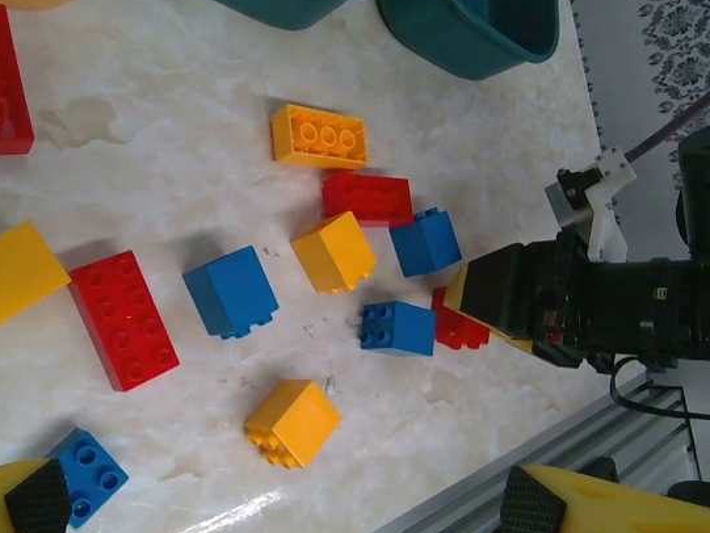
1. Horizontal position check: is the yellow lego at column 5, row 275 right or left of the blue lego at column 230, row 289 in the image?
left
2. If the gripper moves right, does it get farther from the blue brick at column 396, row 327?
no
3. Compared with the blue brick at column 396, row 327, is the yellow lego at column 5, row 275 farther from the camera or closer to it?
closer
